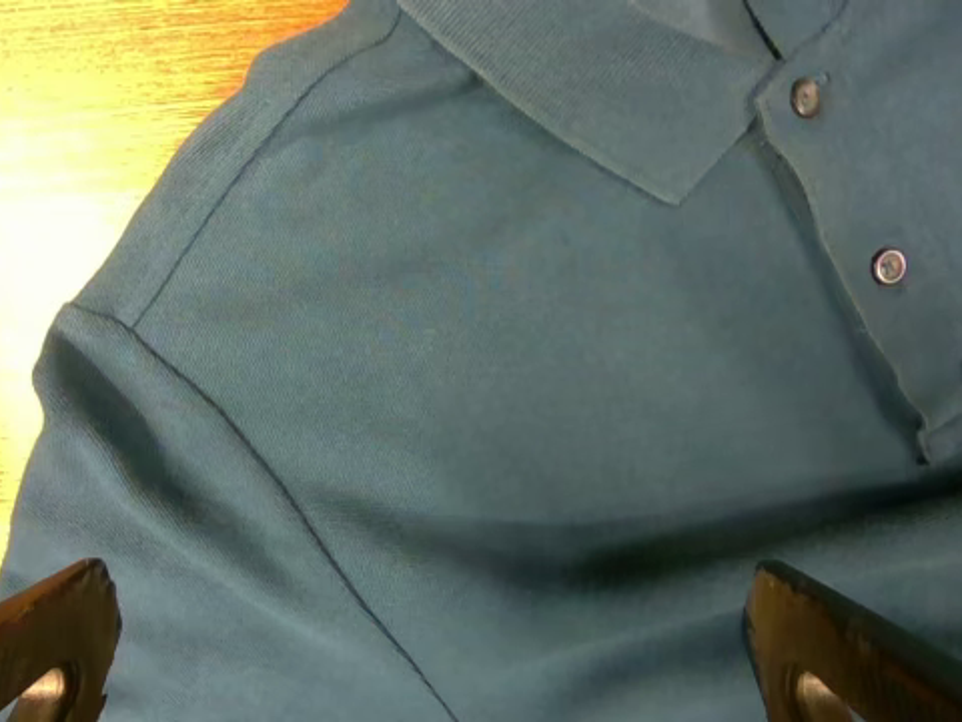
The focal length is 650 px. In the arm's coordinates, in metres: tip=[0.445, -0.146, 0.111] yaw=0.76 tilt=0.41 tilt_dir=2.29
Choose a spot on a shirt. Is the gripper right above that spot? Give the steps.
Shirt: pixel (504, 357)
Going straight down, the gripper lands at: (425, 454)
Error right in the picture ≈ 0.025 m
Error up in the picture ≈ 0.030 m
Picture right, in the arm's axes = (cos(yaw), sin(yaw)) = (cos(0.76), sin(0.76)) = (0.725, 0.689)
Picture up, in the arm's axes = (-sin(yaw), cos(yaw)) = (-0.689, 0.725)
Move = error right × picture right + error up × picture up = 0.025 × (0.725, 0.689) + 0.030 × (-0.689, 0.725) = (-0.003, 0.039) m
New position = tip + move = (0.445, -0.146) + (-0.003, 0.039) = (0.442, -0.107) m
Distance to move = √((-0.003)² + 0.039²) = 0.039 m
Lined up (within 0.02 m)? 0.039 ≥ 0.02, so no
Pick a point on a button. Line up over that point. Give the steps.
Button: pixel (890, 261)
Going straight down, the gripper lands at: (425, 454)
Error right in the picture ≈ 0.136 m
Error up in the picture ≈ 0.060 m
Picture right, in the arm's axes = (cos(yaw), sin(yaw)) = (cos(0.76), sin(0.76)) = (0.725, 0.689)
Picture up, in the arm's axes = (-sin(yaw), cos(yaw)) = (-0.689, 0.725)
Move = error right × picture right + error up × picture up = 0.136 × (0.725, 0.689) + 0.060 × (-0.689, 0.725) = (0.057, 0.137) m
New position = tip + move = (0.445, -0.146) + (0.057, 0.137) = (0.502, -0.009) m
Distance to move = √(0.057² + 0.137²) = 0.148 m
Lined up before moving (within 0.02 m)? 0.148 ≥ 0.02, so no
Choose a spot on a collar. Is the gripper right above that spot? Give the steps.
Collar: pixel (628, 87)
Going straight down, the gripper lands at: (425, 454)
Error right in the picture ≈ 0.059 m
Error up in the picture ≈ 0.110 m
Picture right, in the arm's axes = (cos(yaw), sin(yaw)) = (cos(0.76), sin(0.76)) = (0.725, 0.689)
Picture up, in the arm's axes = (-sin(yaw), cos(yaw)) = (-0.689, 0.725)
Move = error right × picture right + error up × picture up = 0.059 × (0.725, 0.689) + 0.110 × (-0.689, 0.725) = (-0.033, 0.120) m
New position = tip + move = (0.445, -0.146) + (-0.033, 0.120) = (0.412, -0.026) m
Distance to move = √((-0.033)² + 0.120²) = 0.124 m
Lined up (within 0.02 m)? 0.124 ≥ 0.02, so no
